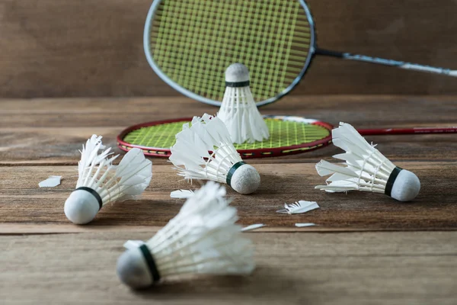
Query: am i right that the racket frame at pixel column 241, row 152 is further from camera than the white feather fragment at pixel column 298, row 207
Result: Yes.
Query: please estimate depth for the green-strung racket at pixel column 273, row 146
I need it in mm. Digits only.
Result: 865
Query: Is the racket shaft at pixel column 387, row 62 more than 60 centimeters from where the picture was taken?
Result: Yes.
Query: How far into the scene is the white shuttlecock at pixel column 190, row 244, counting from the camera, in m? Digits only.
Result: 0.588
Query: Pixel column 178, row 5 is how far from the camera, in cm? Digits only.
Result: 112.9
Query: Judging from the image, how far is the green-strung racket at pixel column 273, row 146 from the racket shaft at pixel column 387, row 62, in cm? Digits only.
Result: 22.6
